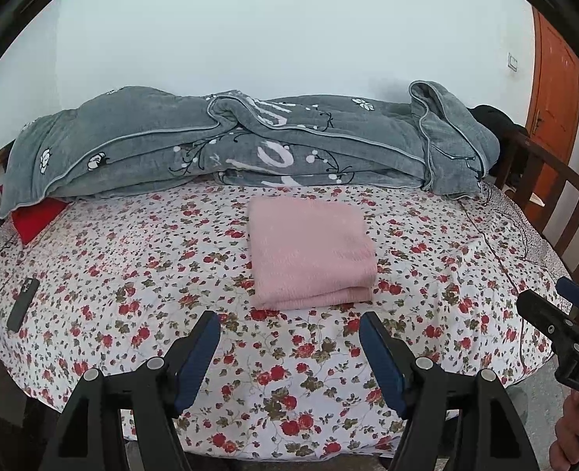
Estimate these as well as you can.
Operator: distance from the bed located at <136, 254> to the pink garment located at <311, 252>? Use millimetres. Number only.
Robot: 339
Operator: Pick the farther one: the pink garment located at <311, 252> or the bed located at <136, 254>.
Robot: bed
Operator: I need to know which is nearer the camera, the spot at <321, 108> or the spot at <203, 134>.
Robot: spot at <203, 134>
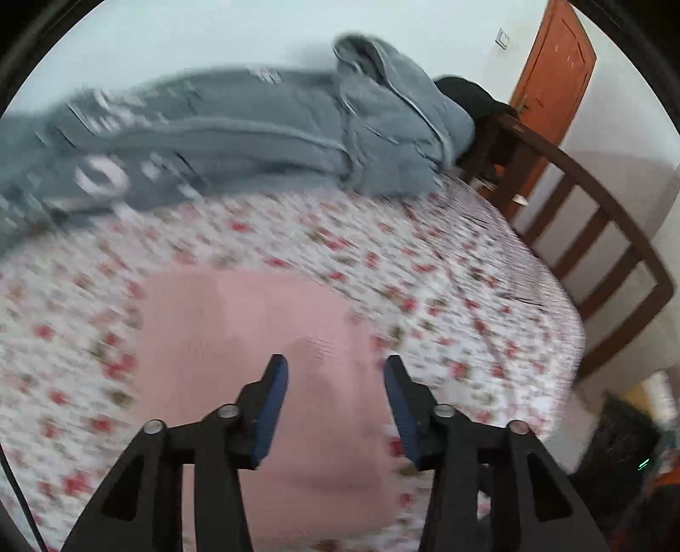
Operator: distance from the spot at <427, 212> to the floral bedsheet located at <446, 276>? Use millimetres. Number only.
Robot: 220
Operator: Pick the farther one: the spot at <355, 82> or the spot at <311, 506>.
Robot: spot at <355, 82>
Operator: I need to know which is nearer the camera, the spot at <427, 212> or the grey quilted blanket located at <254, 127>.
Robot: grey quilted blanket located at <254, 127>
